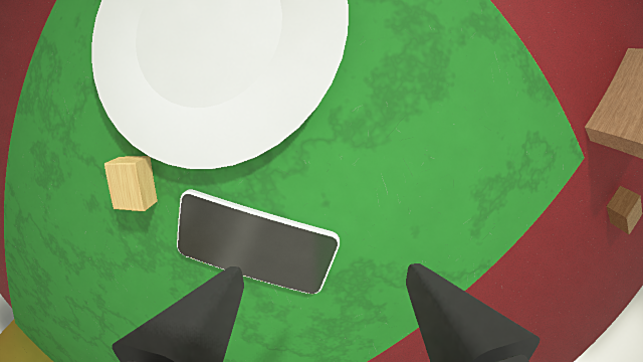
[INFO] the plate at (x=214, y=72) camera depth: 213 mm
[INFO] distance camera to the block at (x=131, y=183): 219 mm
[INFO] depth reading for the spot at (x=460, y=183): 249 mm
